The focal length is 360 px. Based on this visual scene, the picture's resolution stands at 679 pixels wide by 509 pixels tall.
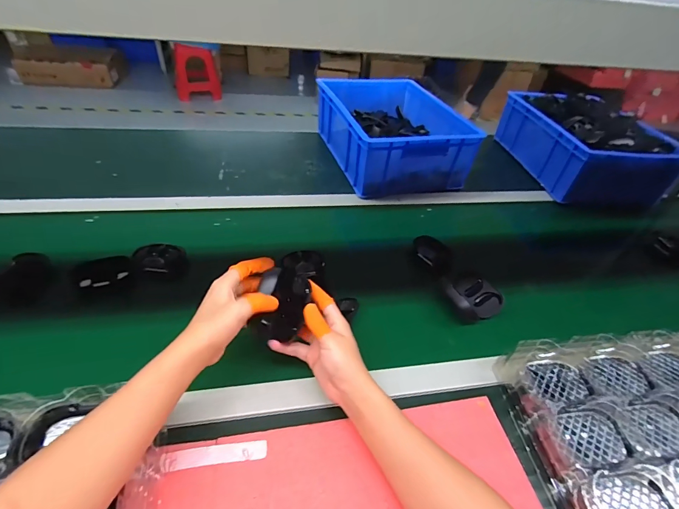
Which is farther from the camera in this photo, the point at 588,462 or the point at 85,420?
the point at 588,462

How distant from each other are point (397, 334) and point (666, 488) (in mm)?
373

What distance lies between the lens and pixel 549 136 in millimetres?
937

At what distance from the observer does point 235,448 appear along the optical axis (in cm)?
41.2

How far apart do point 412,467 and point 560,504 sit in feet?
0.632

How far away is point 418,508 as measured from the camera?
1.145 feet

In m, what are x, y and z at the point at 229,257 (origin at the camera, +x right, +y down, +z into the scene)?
(-0.203, 0.005, 0.656)

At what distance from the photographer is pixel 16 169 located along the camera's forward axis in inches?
36.44

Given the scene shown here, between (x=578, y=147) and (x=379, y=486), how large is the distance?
2.823 feet

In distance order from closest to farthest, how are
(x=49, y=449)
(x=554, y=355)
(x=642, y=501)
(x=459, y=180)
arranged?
(x=49, y=449) < (x=642, y=501) < (x=554, y=355) < (x=459, y=180)

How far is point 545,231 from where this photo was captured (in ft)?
3.246

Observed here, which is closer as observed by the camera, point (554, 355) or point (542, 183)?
point (554, 355)

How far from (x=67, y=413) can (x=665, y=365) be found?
771 millimetres

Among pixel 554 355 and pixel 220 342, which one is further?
pixel 554 355

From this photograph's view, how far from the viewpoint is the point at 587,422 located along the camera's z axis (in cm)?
44.8

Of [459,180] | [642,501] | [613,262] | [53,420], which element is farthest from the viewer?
[613,262]

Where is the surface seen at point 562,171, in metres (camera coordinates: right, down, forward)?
(0.560, -0.209, 0.896)

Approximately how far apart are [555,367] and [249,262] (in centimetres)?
44.7

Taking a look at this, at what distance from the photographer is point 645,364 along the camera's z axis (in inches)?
20.41

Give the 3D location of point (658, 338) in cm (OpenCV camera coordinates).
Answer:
(50.3, 13.2, 56.1)

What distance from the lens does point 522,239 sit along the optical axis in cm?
101.8

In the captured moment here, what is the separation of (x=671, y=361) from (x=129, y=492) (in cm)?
71.9

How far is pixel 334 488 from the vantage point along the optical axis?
1.292 ft
